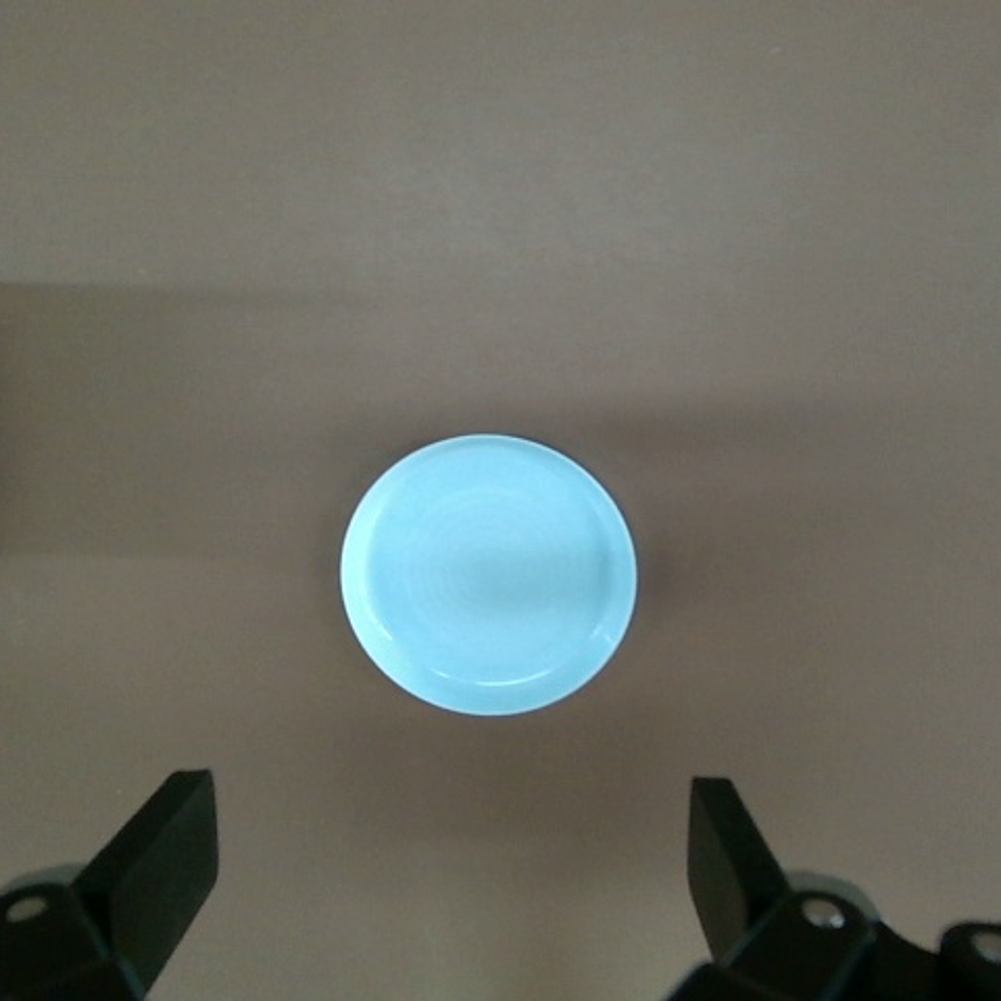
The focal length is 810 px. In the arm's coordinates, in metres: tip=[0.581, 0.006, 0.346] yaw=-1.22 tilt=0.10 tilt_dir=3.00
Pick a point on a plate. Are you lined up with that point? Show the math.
Plate: pixel (491, 578)
Spot straight below the gripper: (518, 484)
Offset right in the picture ~ -0.018 m
Offset up in the picture ~ -0.061 m
Picture right, in the arm's axes = (cos(yaw), sin(yaw)) = (cos(-1.22), sin(-1.22)) = (0.344, -0.939)
Picture up, in the arm's axes = (-sin(yaw), cos(yaw)) = (0.939, 0.344)
Move = offset right * picture right + offset up * picture up = -0.018 * (0.344, -0.939) + (-0.061) * (0.939, 0.344) = (-0.063, -0.004) m
New position = tip + move = (0.581, 0.006) + (-0.063, -0.004) = (0.518, 0.002) m
Distance to move = sqrt((-0.063)**2 + (-0.004)**2) = 0.063 m
Lined up (within 0.02 m)? 0.063 >= 0.02, so no
